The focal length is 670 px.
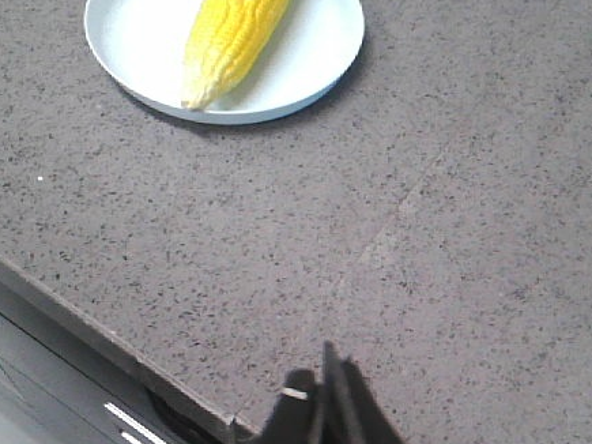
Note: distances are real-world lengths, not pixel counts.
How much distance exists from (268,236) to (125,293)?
0.08m

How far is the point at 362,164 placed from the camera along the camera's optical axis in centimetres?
41.2

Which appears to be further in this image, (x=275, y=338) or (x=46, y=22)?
(x=46, y=22)

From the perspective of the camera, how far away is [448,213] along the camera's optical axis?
15.47 inches

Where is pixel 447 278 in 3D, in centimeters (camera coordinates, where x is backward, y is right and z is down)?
(-36.7, 8.3, 3.1)

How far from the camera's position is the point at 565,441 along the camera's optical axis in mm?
317

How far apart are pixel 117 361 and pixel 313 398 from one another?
280mm

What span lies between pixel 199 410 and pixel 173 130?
7.01 inches

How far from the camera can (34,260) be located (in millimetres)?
360

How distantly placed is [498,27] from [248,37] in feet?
0.65

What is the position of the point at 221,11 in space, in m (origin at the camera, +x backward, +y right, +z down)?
(-0.413, -0.045, -0.128)

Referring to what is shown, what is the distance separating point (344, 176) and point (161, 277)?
0.12 metres

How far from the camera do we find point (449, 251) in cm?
37.8

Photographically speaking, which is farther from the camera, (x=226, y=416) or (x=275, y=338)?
(x=275, y=338)

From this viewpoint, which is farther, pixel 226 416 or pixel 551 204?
pixel 551 204

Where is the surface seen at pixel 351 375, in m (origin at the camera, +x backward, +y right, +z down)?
(-0.109, 0.009, 0.025)

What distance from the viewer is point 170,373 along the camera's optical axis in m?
0.33

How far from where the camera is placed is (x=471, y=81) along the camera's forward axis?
1.511 feet

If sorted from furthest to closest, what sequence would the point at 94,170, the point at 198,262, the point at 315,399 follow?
the point at 94,170, the point at 198,262, the point at 315,399

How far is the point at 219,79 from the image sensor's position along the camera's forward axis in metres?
0.40

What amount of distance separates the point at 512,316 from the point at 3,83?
13.35 inches

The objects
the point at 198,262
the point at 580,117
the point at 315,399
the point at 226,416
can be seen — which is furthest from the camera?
the point at 580,117

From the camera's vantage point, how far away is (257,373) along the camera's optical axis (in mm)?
329
